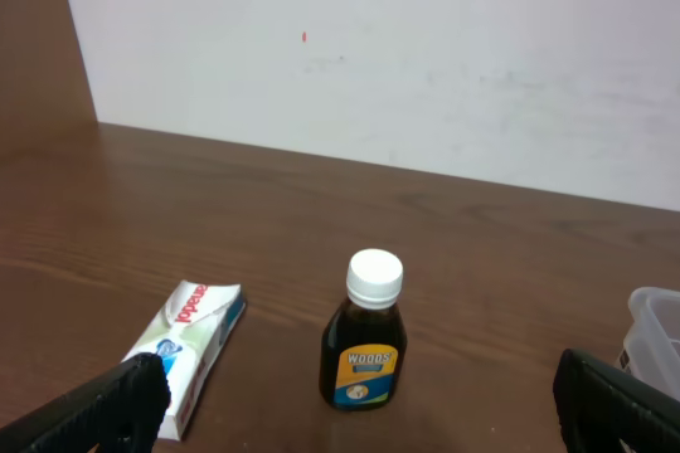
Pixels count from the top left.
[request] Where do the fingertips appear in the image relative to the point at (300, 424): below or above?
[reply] above
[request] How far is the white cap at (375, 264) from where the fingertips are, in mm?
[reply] ~127 mm
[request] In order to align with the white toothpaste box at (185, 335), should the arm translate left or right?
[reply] left
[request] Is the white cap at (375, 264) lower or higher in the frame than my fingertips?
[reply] higher
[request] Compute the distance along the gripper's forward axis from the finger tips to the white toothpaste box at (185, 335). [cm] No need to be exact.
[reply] ~14 cm
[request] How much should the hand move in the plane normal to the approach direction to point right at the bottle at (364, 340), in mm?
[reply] right 7 mm, down 87 mm
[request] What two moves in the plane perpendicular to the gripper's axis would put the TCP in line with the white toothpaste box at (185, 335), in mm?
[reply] left 110 mm, down 110 mm
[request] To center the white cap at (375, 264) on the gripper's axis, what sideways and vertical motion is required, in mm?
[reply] right 13 mm, down 43 mm
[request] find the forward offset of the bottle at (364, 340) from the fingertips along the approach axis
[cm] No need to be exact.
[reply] ~11 cm
